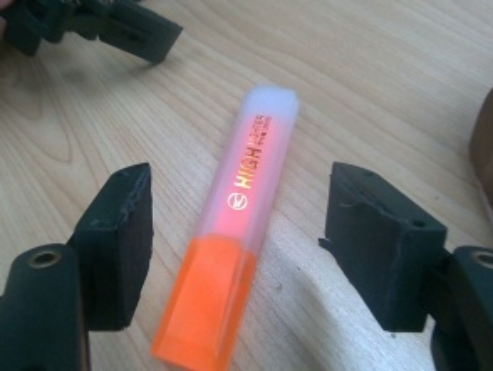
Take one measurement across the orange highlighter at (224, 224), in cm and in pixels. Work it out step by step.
Real size ≈ 2.4 cm
Endpoints: (202, 217), (264, 238)
Size in the image = √((264 − 202)² + (238 − 217)²) = 65 px
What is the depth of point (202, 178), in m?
0.158
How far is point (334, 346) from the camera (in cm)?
11.5
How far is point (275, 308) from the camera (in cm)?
12.3
